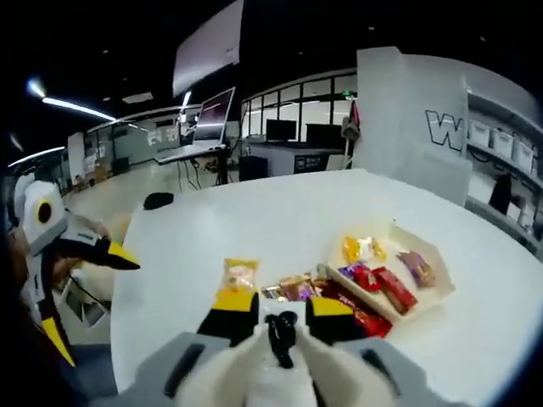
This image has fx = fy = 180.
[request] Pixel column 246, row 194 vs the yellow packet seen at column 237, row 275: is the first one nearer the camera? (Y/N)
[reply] N
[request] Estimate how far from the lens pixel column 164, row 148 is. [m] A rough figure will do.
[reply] The camera is 5.01 m from pixel column 164, row 148.
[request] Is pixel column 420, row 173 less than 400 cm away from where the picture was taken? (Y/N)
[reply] Y
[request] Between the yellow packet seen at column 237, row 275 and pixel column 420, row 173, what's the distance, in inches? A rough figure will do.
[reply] 98 in or so.
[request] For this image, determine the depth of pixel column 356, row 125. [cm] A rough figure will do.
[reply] About 212 cm from the camera.
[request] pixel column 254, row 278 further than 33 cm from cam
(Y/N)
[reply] N
